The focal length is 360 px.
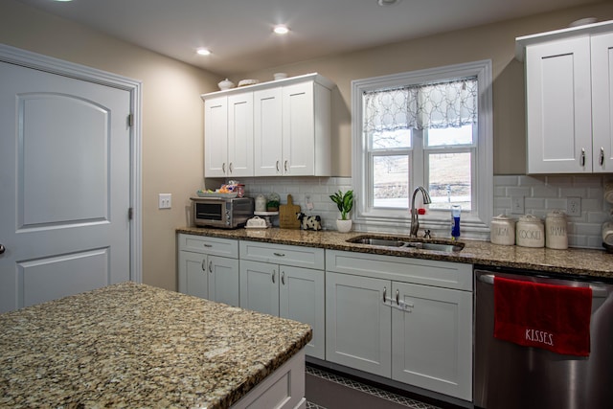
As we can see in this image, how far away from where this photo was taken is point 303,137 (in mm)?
3027

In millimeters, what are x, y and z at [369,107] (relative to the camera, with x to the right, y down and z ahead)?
(537, -828, 3094)

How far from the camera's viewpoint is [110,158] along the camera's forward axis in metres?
2.79

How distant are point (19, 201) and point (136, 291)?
4.92 ft

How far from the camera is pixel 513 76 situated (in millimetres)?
2531

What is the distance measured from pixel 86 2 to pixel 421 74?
237cm

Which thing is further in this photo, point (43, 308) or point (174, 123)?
point (174, 123)

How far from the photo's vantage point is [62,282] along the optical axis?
2.54m

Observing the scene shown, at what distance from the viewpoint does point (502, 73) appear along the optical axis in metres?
2.57

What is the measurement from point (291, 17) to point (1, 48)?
1810mm

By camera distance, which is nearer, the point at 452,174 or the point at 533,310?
the point at 533,310

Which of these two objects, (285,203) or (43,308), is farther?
(285,203)

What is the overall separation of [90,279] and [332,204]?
2.01m

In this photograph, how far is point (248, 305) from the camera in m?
2.89

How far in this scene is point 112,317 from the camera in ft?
3.78

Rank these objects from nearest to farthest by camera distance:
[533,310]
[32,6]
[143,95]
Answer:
[533,310] → [32,6] → [143,95]

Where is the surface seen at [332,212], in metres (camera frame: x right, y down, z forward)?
(0.24, 0.07, 3.26)

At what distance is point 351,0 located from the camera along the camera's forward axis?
2.27m

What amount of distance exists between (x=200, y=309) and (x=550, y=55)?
2.38 metres

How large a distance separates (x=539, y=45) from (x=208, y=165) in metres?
2.83

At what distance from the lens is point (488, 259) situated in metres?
1.99

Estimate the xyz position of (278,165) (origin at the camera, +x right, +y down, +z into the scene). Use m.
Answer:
(-0.25, -0.35, 3.18)

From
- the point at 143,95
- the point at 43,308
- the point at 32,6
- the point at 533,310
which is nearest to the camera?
the point at 43,308
